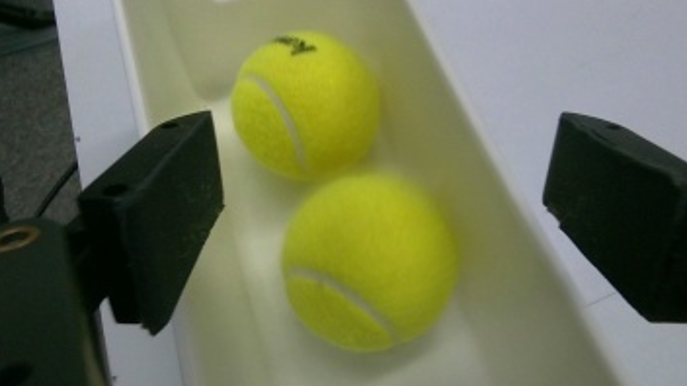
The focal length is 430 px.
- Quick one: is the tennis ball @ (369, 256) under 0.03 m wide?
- No
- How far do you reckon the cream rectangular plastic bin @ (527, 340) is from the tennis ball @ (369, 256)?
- approx 0.057 m
